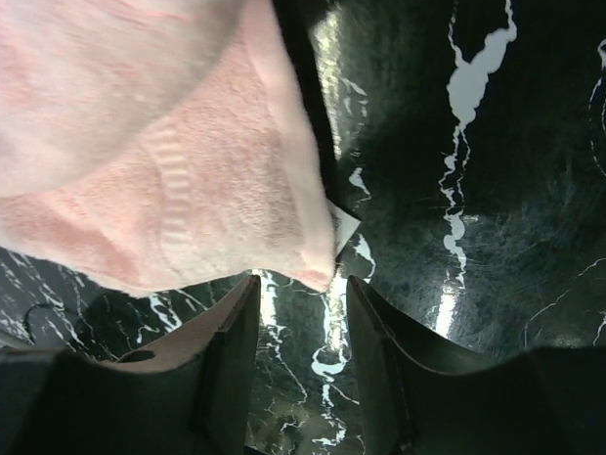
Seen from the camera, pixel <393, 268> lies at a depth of 17cm.
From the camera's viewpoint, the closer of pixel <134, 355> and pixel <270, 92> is pixel <134, 355>.
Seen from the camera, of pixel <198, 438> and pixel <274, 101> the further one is pixel <274, 101>.
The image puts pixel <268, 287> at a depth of 21cm.
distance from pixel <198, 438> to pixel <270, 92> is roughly 11cm
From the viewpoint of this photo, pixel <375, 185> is 15cm away.
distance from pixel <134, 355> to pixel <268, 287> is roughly 14cm
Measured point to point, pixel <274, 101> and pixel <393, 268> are 9cm apart.
